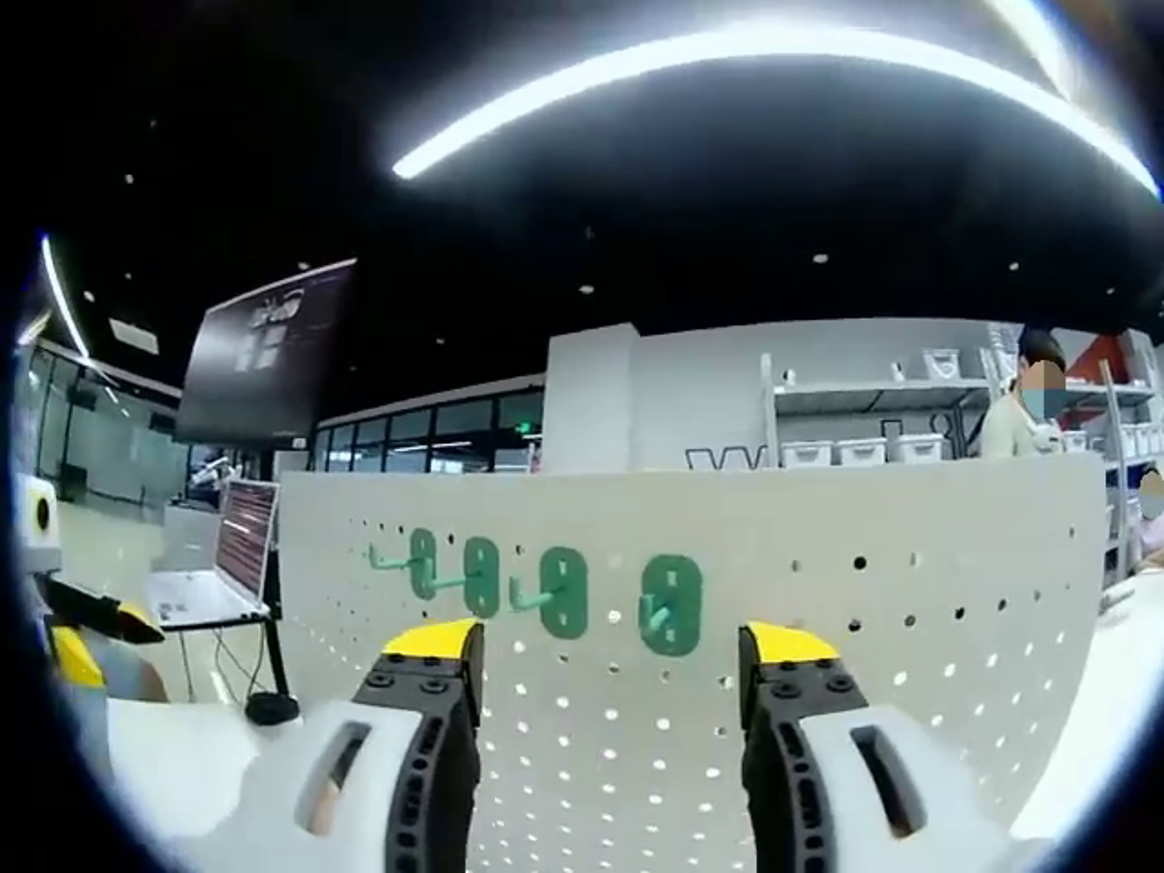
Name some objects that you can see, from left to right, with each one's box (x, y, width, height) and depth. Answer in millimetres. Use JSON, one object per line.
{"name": "green plastic hook", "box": [507, 577, 50, 36], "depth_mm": 171}
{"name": "green plastic hook", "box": [638, 593, 35, 44], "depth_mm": 151}
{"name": "white metal shelf", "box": [773, 378, 216, 38], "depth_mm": 1988}
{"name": "white storage bin", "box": [782, 440, 51, 29], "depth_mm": 1847}
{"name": "white storage bin", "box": [835, 438, 53, 29], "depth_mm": 1710}
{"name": "white storage bin", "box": [891, 433, 53, 31], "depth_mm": 1573}

